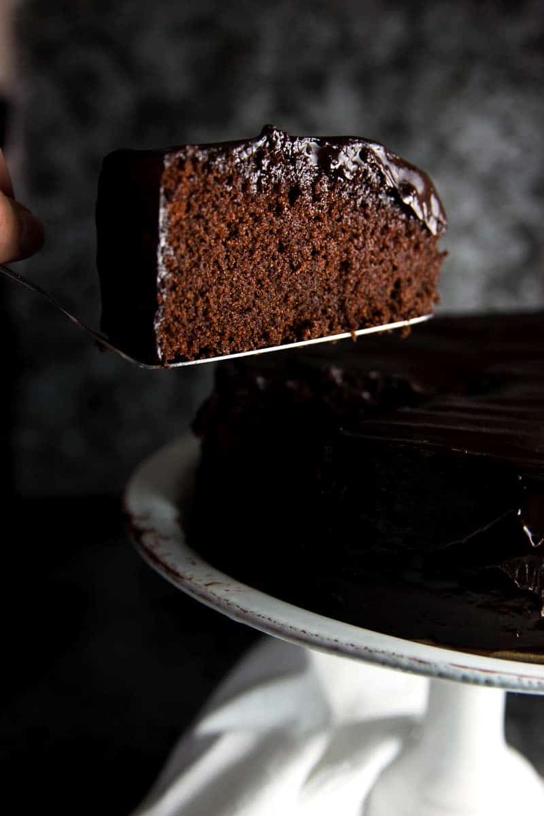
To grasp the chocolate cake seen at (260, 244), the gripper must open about 7 cm.
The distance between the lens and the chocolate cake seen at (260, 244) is 39 cm.
